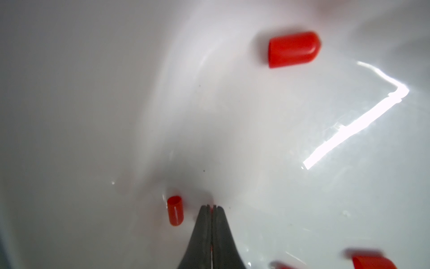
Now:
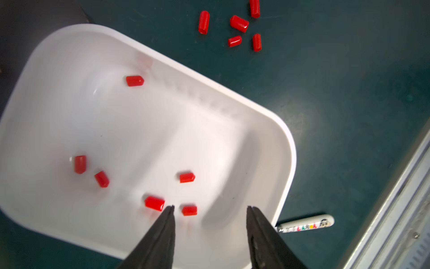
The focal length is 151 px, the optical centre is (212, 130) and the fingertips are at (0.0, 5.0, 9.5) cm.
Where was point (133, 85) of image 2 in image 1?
[286, 62]
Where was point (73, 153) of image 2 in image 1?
[165, 191]
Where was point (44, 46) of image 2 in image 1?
out of view
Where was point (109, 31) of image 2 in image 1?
out of view
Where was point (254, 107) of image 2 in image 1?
out of view
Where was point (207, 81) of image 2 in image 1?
out of view
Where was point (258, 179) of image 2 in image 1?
out of view
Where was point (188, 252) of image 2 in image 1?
out of view
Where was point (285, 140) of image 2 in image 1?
out of view
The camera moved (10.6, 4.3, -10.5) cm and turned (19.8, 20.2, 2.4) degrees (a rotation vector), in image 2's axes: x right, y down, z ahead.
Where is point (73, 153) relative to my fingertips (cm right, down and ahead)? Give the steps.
In image 1: (165, 191)
Lens distortion: small
With the camera's turn undone = (165, 191) rotated by (-19.8, -20.2, -2.4) degrees = (75, 298)
Parallax in y = 298 − 153 = 145 px
Pixels from centre = 298 − 130 = 168 px
Depth = (focal length × move down − pixels from centre × move ahead) ÷ parallax = (151 × 4.3 − 168 × (-10.5)) ÷ 145 = (649.3 − (-1764)) ÷ 145 = 2413.3 ÷ 145 = 16.6 cm
Right of the camera ≈ -15.4 cm
Down from the camera ≈ 2.3 cm
From the fingertips = (right, down, depth) − fingertips = (-15.4, 2.3, 16.6) − (0.0, 5.0, 9.5) = (-15.4, -2.7, 7.1) cm
Is that point where the fingertips would close? no
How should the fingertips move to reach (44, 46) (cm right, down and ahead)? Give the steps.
In image 1: out of view, so can't triangulate
Depth ≈ 11.9 cm
Right of the camera ≈ -13.4 cm
Down from the camera ≈ -6.3 cm
From the fingertips = (right, down, depth) − fingertips = (-13.4, -6.3, 11.9) − (0.0, 5.0, 9.5) = (-13.4, -11.3, 2.4) cm
Is that point where the fingertips would close? no
